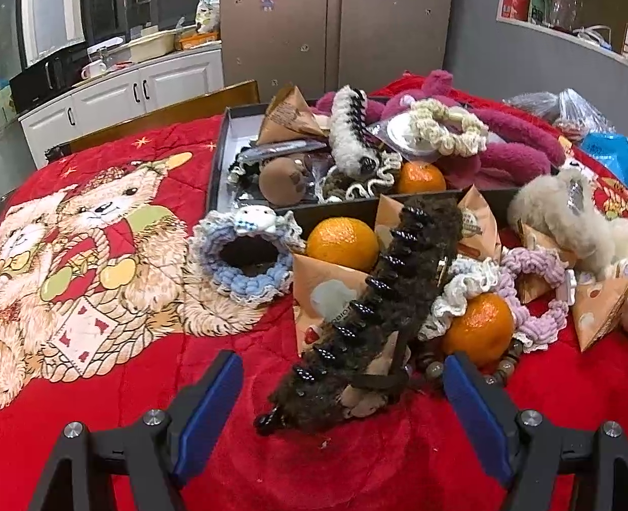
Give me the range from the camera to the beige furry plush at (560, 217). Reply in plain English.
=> Roughly 145 mm from the viewpoint.
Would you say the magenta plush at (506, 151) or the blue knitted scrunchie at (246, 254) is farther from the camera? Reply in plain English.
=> The magenta plush is the farther one.
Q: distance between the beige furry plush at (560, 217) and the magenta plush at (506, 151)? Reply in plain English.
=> Roughly 125 mm in a straight line.
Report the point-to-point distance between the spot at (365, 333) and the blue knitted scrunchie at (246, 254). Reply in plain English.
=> Somewhere around 91 mm.
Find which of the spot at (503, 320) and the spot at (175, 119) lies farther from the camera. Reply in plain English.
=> That would be the spot at (175, 119).
